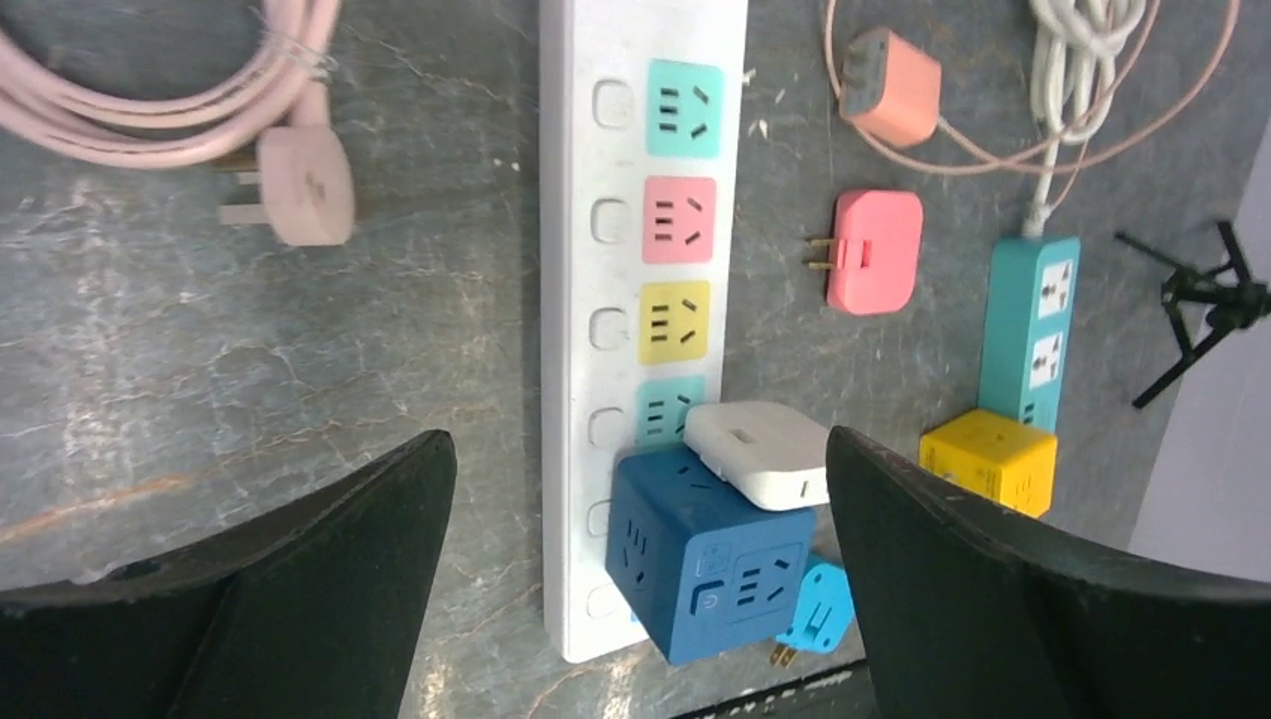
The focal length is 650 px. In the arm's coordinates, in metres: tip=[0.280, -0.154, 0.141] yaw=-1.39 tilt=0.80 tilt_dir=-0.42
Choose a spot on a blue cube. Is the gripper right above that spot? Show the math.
Blue cube: at (708, 554)
Where the gripper would land: (473, 336)
Offset right in the image ≈ 0.053 m
Offset up in the image ≈ -0.068 m
Image right, in the arm's axes = (cos(yaw), sin(yaw)) = (cos(-1.39), sin(-1.39)) = (0.180, -0.984)
Image up, in the arm's axes = (-sin(yaw), cos(yaw)) = (0.984, 0.180)
Move = offset right × image right + offset up × image up = 0.053 × (0.180, -0.984) + (-0.068) × (0.984, 0.180) = (-0.057, -0.064) m
Goal = tip + move = (0.280, -0.154) + (-0.057, -0.064) = (0.223, -0.218) m
Length of the move = √((-0.057)² + (-0.064)²) = 0.086 m
Lined up (within 0.02 m)? 0.086 ≥ 0.02, so no
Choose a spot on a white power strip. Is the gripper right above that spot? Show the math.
White power strip: at (642, 59)
Where the gripper would land: (473, 336)
Offset right in the image ≈ 0.061 m
Offset up in the image ≈ 0.104 m
Image right, in the arm's axes = (cos(yaw), sin(yaw)) = (cos(-1.39), sin(-1.39)) = (0.180, -0.984)
Image up, in the arm's axes = (-sin(yaw), cos(yaw)) = (0.984, 0.180)
Move = offset right × image right + offset up × image up = 0.061 × (0.180, -0.984) + 0.104 × (0.984, 0.180) = (0.113, -0.041) m
Goal = tip + move = (0.280, -0.154) + (0.113, -0.041) = (0.393, -0.195) m
Length of the move = √(0.113² + (-0.041)²) = 0.120 m
Lined up (within 0.02 m)? 0.120 ≥ 0.02, so no
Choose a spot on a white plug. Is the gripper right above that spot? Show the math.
White plug: at (302, 176)
Where the gripper would land: (473, 336)
Offset right in the image ≈ -0.057 m
Offset up in the image ≈ 0.061 m
Image right, in the arm's axes = (cos(yaw), sin(yaw)) = (cos(-1.39), sin(-1.39)) = (0.180, -0.984)
Image up, in the arm's axes = (-sin(yaw), cos(yaw)) = (0.984, 0.180)
Move = offset right × image right + offset up × image up = -0.057 × (0.180, -0.984) + 0.061 × (0.984, 0.180) = (0.050, 0.067) m
Goal = tip + move = (0.280, -0.154) + (0.050, 0.067) = (0.330, -0.087) m
Length of the move = √(0.050² + 0.067²) = 0.084 m
Lined up (within 0.02 m)? 0.084 ≥ 0.02, so no
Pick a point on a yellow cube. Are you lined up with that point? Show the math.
Yellow cube: at (991, 453)
Where the gripper would land: (473, 336)
Offset right in the image ≈ 0.305 m
Offset up in the image ≈ -0.101 m
Image right, in the arm's axes = (cos(yaw), sin(yaw)) = (cos(-1.39), sin(-1.39)) = (0.180, -0.984)
Image up, in the arm's axes = (-sin(yaw), cos(yaw)) = (0.984, 0.180)
Move = offset right × image right + offset up × image up = 0.305 × (0.180, -0.984) + (-0.101) × (0.984, 0.180) = (-0.044, -0.318) m
Goal = tip + move = (0.280, -0.154) + (-0.044, -0.318) = (0.236, -0.472) m
Length of the move = √((-0.044)² + (-0.318)²) = 0.321 m
Lined up (within 0.02 m)? 0.321 ≥ 0.02, so no
